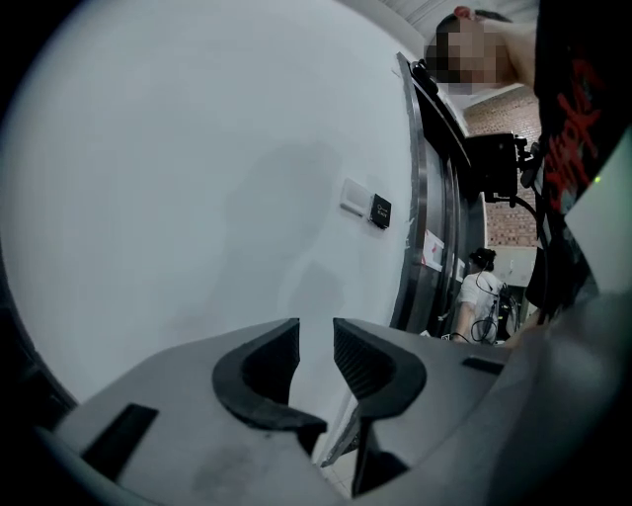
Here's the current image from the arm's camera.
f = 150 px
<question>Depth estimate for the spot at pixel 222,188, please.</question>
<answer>~24.7 cm</answer>
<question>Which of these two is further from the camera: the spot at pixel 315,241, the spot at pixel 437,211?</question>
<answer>The spot at pixel 437,211</answer>
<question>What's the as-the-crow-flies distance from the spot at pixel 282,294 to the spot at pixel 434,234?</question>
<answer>~69.3 cm</answer>
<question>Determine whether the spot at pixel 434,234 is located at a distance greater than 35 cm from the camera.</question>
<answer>Yes</answer>
